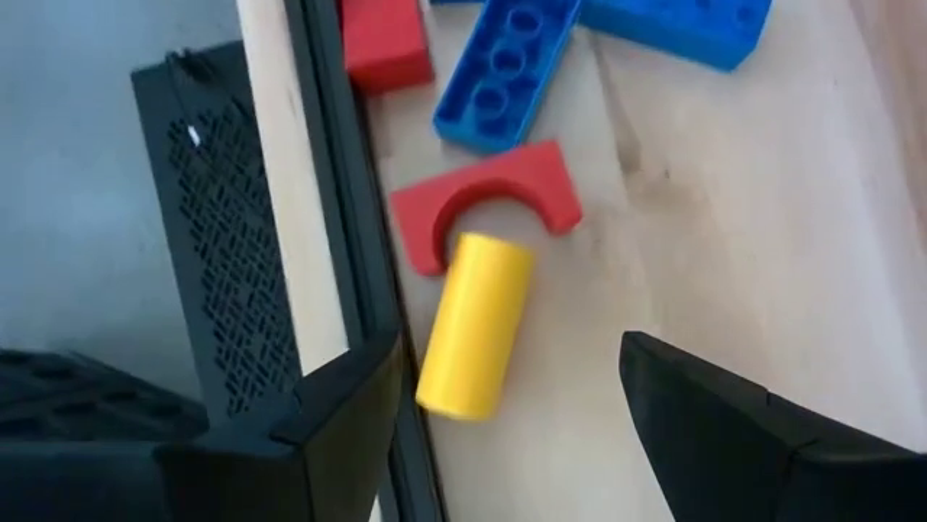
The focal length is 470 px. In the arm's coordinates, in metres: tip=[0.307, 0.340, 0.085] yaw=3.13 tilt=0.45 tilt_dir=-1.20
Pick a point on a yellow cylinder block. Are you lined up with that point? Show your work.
Yellow cylinder block: at (474, 325)
Where the gripper would land: (529, 326)
Error right in the picture ≈ -0.016 m
Error up in the picture ≈ 0.003 m
Picture right, in the arm's axes = (cos(yaw), sin(yaw)) = (cos(3.13), sin(3.13)) = (-1.000, 0.012)
Picture up, in the arm's axes = (-sin(yaw), cos(yaw)) = (-0.012, -1.000)
Move = error right × picture right + error up × picture up = -0.016 × (-1.000, 0.012) + 0.003 × (-0.012, -1.000) = (0.016, -0.003) m
Target = tip + move = (0.307, 0.340) + (0.016, -0.003) = (0.323, 0.337) m
Distance to move = √(0.016² + (-0.003)²) = 0.016 m
Lined up (within 0.02 m)? 0.016 < 0.02, so yes
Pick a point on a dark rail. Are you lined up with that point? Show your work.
Dark rail: at (348, 218)
Where the gripper would land: (529, 326)
Error right in the picture ≈ -0.064 m
Error up in the picture ≈ 0.041 m
Picture right, in the arm's axes = (cos(yaw), sin(yaw)) = (cos(3.13), sin(3.13)) = (-1.000, 0.012)
Picture up, in the arm's axes = (-sin(yaw), cos(yaw)) = (-0.012, -1.000)
Move = error right × picture right + error up × picture up = -0.064 × (-1.000, 0.012) + 0.041 × (-0.012, -1.000) = (0.064, -0.042) m
Target = tip + move = (0.307, 0.340) + (0.064, -0.042) = (0.371, 0.298) m
Distance to move = √(0.064² + (-0.042)²) = 0.077 m
Lined up (within 0.02 m)? 0.077 ≥ 0.02, so no
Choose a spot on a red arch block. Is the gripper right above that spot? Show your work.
Red arch block: at (483, 192)
Where the gripper would land: (529, 326)
Error right in the picture ≈ -0.015 m
Error up in the picture ≈ 0.049 m
Picture right, in the arm's axes = (cos(yaw), sin(yaw)) = (cos(3.13), sin(3.13)) = (-1.000, 0.012)
Picture up, in the arm's axes = (-sin(yaw), cos(yaw)) = (-0.012, -1.000)
Move = error right × picture right + error up × picture up = -0.015 × (-1.000, 0.012) + 0.049 × (-0.012, -1.000) = (0.014, -0.049) m
Target = tip + move = (0.307, 0.340) + (0.014, -0.049) = (0.321, 0.291) m
Distance to move = √(0.014² + (-0.049)²) = 0.051 m
Lined up (within 0.02 m)? 0.051 ≥ 0.02, so no
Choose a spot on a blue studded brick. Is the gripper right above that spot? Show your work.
Blue studded brick: at (507, 73)
Where the gripper would land: (529, 326)
Error right in the picture ≈ -0.005 m
Error up in the picture ≈ 0.093 m
Picture right, in the arm's axes = (cos(yaw), sin(yaw)) = (cos(3.13), sin(3.13)) = (-1.000, 0.012)
Picture up, in the arm's axes = (-sin(yaw), cos(yaw)) = (-0.012, -1.000)
Move = error right × picture right + error up × picture up = -0.005 × (-1.000, 0.012) + 0.093 × (-0.012, -1.000) = (0.004, -0.093) m
Target = tip + move = (0.307, 0.340) + (0.004, -0.093) = (0.311, 0.247) m
Distance to move = √(0.004² + (-0.093)²) = 0.093 m
Lined up (within 0.02 m)? 0.093 ≥ 0.02, so no
